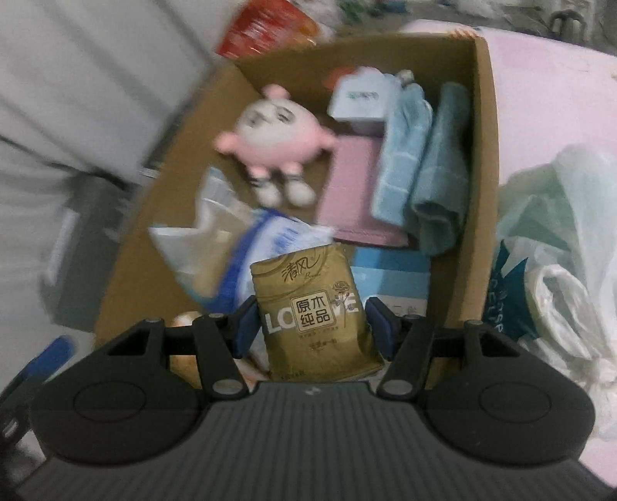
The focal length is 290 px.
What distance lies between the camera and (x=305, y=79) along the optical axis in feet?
1.00

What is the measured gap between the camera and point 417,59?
0.22 m

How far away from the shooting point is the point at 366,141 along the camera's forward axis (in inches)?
11.32

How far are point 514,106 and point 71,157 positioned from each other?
1.32m

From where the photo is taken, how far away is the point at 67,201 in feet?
2.76

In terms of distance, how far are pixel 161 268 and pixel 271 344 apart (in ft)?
0.70

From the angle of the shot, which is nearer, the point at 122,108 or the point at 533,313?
the point at 533,313

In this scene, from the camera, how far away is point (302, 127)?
299 millimetres

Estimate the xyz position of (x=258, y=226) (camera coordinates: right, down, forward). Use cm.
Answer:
(-5.1, -0.9, 27.6)

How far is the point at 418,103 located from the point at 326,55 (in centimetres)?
10.9

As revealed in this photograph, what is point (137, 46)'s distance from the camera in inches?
36.11

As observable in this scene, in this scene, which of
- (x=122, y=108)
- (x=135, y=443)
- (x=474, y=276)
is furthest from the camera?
(x=122, y=108)

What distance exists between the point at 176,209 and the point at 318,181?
15.9 centimetres

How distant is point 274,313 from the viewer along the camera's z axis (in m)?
0.12

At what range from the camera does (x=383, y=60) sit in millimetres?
242

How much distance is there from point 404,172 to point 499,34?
15.95 inches

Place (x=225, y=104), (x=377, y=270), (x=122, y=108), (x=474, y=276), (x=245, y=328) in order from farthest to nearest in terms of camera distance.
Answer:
(x=122, y=108), (x=225, y=104), (x=377, y=270), (x=474, y=276), (x=245, y=328)

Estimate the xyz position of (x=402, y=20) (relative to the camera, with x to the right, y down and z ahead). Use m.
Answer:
(0.469, -1.113, 1.138)

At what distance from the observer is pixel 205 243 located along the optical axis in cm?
27.4

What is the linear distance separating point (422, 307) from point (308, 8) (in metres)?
1.61

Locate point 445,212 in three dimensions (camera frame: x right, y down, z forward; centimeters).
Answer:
(10.6, -1.8, 21.3)

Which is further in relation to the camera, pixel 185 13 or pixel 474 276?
pixel 185 13

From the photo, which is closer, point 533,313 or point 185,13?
point 533,313
